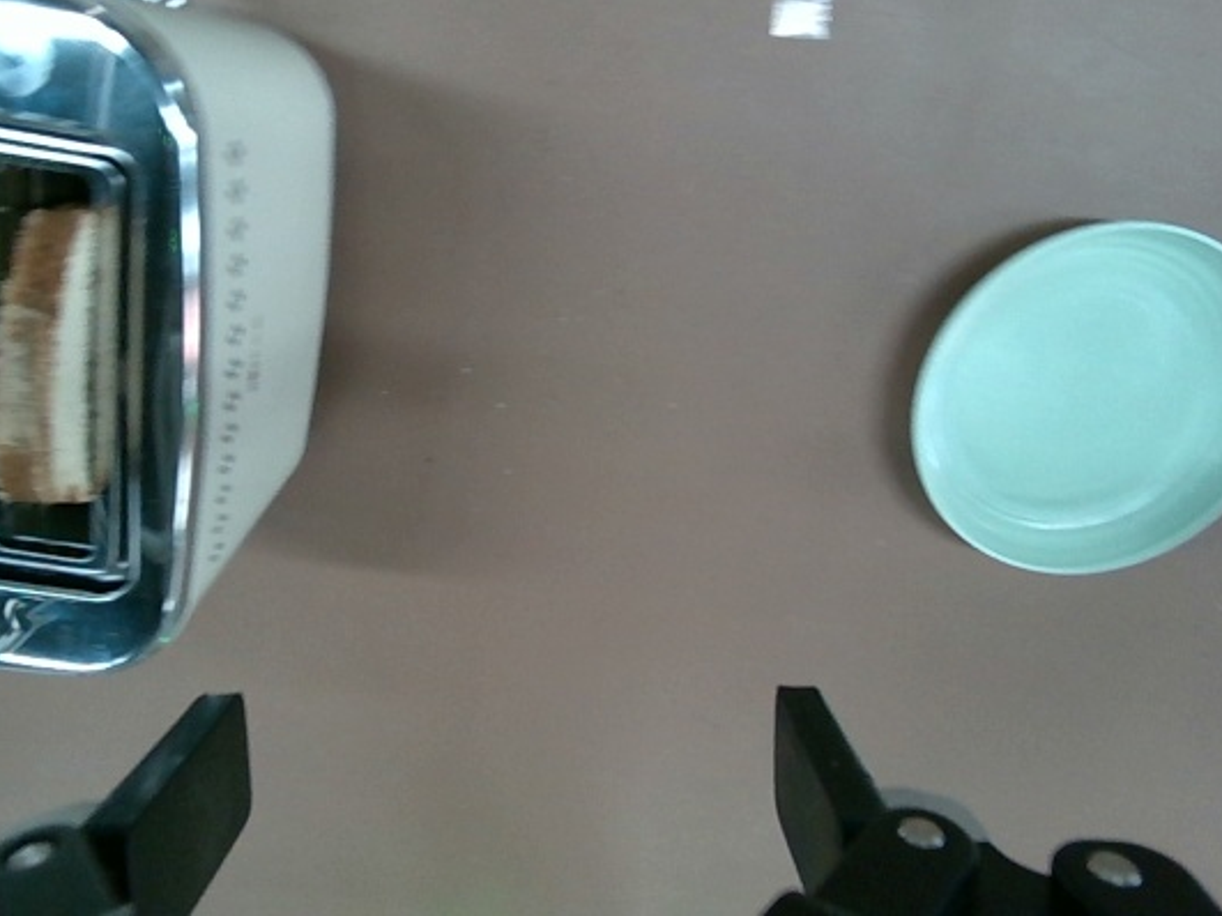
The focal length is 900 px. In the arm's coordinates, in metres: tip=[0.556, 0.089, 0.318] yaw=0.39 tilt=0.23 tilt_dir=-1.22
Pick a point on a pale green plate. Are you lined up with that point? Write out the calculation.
Pale green plate: at (1103, 399)
Going straight down, the gripper lands at: (558, 296)
Offset right in the image ≈ 0.298 m
Offset up in the image ≈ -0.062 m
Image right, in the arm's axes = (cos(yaw), sin(yaw)) = (cos(0.39), sin(0.39)) = (0.925, 0.380)
Image up, in the arm's axes = (-sin(yaw), cos(yaw)) = (-0.380, 0.925)
Move = offset right · image right + offset up · image up = 0.298 · (0.925, 0.380) + (-0.062) · (-0.380, 0.925) = (0.299, 0.056) m
New position = tip + move = (0.556, 0.089) + (0.299, 0.056) = (0.855, 0.145) m
Length of the move = √(0.299² + 0.056²) = 0.304 m
Lined up (within 0.02 m)? 0.304 ≥ 0.02, so no
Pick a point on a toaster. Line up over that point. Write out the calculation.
Toaster: at (256, 318)
Going straight down, the gripper lands at: (558, 296)
Offset right in the image ≈ -0.113 m
Offset up in the image ≈ 0.024 m, ignoring height (the point only appears below the landing spot because of the viewpoint)
Image right, in the arm's axes = (cos(yaw), sin(yaw)) = (cos(0.39), sin(0.39)) = (0.925, 0.380)
Image up, in the arm's axes = (-sin(yaw), cos(yaw)) = (-0.380, 0.925)
Move = offset right · image right + offset up · image up = -0.113 · (0.925, 0.380) + 0.024 · (-0.380, 0.925) = (-0.114, -0.021) m
New position = tip + move = (0.556, 0.089) + (-0.114, -0.021) = (0.442, 0.068) m
Length of the move = √((-0.114)² + (-0.021)²) = 0.116 m
Already lined up (within 0.02 m)? 0.116 ≥ 0.02, so no
